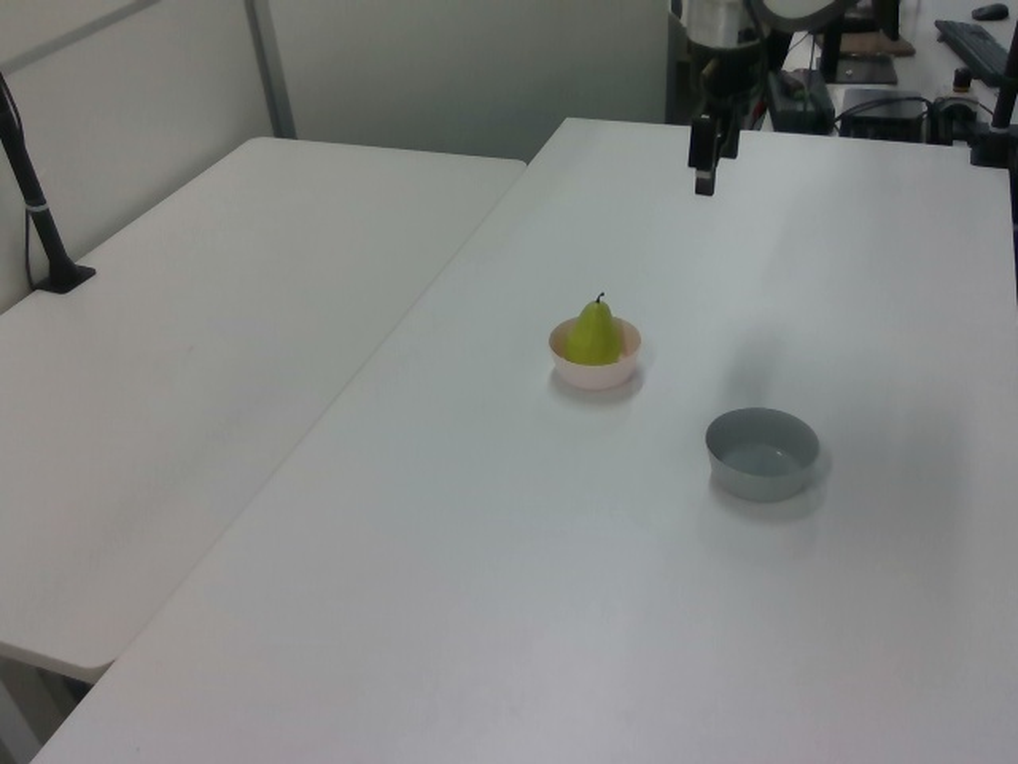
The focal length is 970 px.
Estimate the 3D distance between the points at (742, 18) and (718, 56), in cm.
6.4
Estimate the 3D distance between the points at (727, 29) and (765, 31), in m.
0.048
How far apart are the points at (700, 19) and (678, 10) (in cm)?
7.1
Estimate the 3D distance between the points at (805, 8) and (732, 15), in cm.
13.1
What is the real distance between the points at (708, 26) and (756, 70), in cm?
8.2
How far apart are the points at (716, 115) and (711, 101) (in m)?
0.017
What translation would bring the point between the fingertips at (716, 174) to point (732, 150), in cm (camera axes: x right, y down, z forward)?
2.3, -3.3, 1.9
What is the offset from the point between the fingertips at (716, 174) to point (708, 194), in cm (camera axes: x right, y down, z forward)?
-1.7, 3.1, -3.5
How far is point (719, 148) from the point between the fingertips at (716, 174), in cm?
7.3
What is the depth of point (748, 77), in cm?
104.2
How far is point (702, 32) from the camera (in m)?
1.012
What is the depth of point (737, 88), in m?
1.045
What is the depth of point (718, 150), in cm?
108.3
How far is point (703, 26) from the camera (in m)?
1.007
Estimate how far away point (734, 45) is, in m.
1.007
